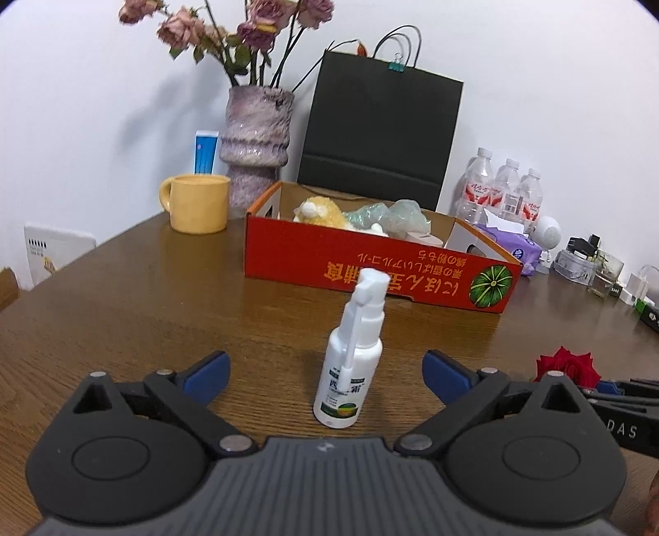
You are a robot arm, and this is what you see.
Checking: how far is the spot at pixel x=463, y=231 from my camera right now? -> Approx. 49.6 cm.
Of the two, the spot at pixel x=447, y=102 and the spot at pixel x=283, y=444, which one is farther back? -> The spot at pixel x=447, y=102.
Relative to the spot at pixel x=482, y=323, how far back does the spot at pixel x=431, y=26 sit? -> Approx. 14.6 cm.
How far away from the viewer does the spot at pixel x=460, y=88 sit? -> Approx. 42.9 cm.
